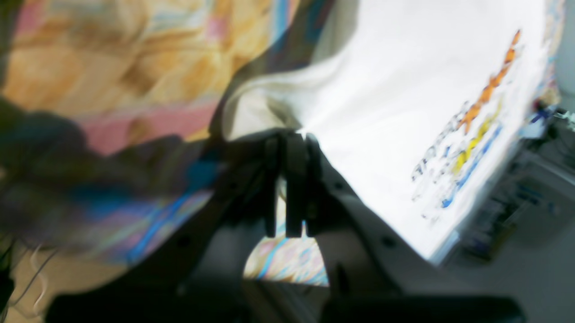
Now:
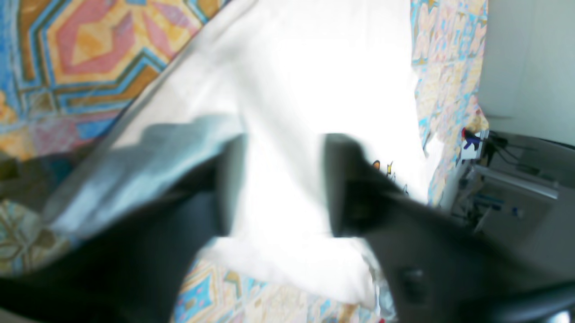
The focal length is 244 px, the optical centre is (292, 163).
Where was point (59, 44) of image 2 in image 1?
out of view
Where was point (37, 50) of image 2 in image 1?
out of view
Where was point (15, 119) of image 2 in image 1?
out of view
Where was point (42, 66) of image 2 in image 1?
out of view
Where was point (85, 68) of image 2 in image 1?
out of view
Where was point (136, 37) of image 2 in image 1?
out of view
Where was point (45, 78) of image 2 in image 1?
out of view
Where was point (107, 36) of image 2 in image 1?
out of view
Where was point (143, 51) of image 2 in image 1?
out of view
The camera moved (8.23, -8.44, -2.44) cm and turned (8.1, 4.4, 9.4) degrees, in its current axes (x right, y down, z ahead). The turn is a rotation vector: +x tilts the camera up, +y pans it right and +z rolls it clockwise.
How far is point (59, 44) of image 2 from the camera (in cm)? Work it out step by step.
In image 1: out of view, so can't triangulate
Depth by eye ≈ 8.7 cm
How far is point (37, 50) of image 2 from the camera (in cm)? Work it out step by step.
In image 1: out of view, so can't triangulate
Depth by eye ≈ 8.3 cm
